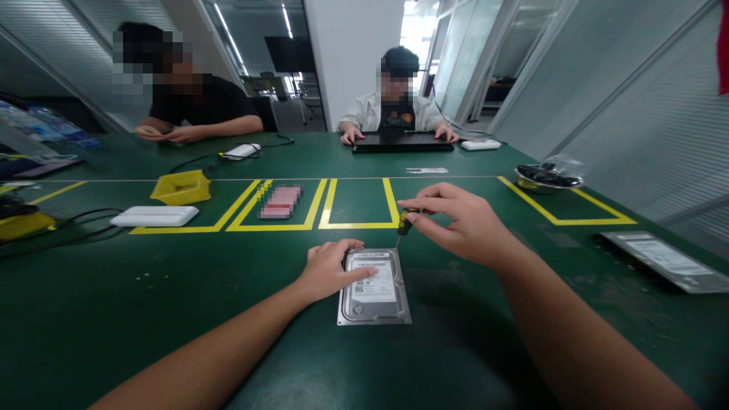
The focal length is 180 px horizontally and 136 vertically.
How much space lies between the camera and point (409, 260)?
34.5 cm

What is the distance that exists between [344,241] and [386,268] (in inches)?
3.67

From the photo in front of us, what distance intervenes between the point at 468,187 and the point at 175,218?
77.5 centimetres

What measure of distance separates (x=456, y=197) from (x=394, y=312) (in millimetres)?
229

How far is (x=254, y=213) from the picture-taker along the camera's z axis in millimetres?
445

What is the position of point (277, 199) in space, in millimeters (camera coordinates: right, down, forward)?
(-244, -31, 495)

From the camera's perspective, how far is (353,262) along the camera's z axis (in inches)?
12.37

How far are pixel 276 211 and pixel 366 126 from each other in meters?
0.930

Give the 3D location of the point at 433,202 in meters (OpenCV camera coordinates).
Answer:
(0.071, -0.007, 0.190)

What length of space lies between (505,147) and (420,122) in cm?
50.4

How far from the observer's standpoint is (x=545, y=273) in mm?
164

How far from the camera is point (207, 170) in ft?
2.055

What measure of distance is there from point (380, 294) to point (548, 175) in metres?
0.605

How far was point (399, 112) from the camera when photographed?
40.52 inches

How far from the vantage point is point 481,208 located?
0.173 m

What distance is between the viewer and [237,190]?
1.747 feet

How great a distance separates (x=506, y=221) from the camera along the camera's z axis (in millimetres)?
437

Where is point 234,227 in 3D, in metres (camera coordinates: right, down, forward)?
(-0.304, 0.061, 0.413)
